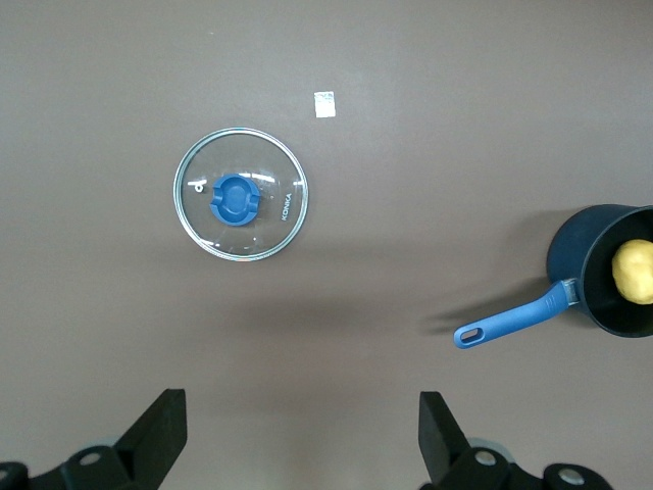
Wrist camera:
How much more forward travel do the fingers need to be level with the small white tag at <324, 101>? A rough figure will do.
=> 0.36 m
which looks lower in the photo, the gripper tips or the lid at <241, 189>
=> the gripper tips
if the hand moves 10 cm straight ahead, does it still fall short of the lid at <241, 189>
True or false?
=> true
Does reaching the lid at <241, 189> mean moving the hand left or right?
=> left
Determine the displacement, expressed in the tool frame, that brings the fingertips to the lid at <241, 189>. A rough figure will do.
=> left: 0.10 m, up: 0.11 m and forward: 0.32 m
